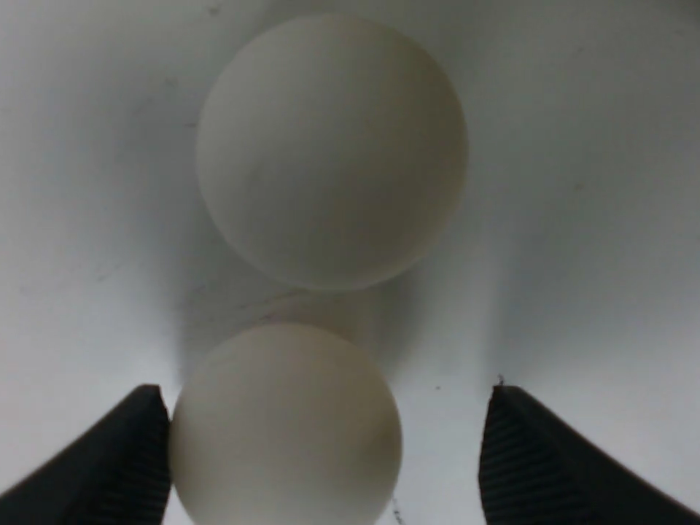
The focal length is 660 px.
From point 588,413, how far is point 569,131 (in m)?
0.057

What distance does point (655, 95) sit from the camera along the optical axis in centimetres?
11.8

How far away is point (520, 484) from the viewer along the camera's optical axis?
101 millimetres

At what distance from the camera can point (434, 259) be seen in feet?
0.414

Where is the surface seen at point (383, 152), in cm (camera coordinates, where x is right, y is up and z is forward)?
(0.4, 1.5, 8.7)

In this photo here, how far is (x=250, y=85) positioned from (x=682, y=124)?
0.078 m

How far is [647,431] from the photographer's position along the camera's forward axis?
0.138 metres

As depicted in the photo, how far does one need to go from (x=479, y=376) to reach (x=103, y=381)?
7.6 cm

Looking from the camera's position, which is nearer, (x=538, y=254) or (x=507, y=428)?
(x=507, y=428)

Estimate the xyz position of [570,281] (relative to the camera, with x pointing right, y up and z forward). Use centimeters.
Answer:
(4.2, -0.4, 12.8)

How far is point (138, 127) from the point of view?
0.117 m

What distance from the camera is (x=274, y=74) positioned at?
3.42 inches

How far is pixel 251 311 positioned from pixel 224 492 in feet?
0.124

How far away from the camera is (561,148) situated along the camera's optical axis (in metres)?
0.121

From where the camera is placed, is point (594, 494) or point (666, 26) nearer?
point (594, 494)

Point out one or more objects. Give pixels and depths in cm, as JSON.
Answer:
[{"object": "off-white ball", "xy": [285, 430], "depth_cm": 10.0}]

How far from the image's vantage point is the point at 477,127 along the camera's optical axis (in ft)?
0.391

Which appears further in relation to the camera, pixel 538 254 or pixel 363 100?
pixel 538 254
